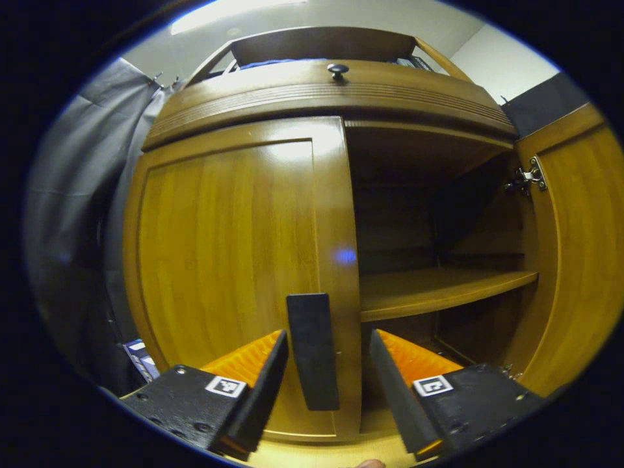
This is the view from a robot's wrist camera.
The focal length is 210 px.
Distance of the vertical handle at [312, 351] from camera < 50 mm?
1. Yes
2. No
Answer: 2. No
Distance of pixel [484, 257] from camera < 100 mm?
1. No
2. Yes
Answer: 1. No
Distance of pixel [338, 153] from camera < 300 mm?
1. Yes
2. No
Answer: 1. Yes
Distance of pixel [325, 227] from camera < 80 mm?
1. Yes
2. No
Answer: 2. No
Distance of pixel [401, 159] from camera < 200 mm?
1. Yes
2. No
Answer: 2. No
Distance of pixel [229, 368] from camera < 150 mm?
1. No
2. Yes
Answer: 2. Yes
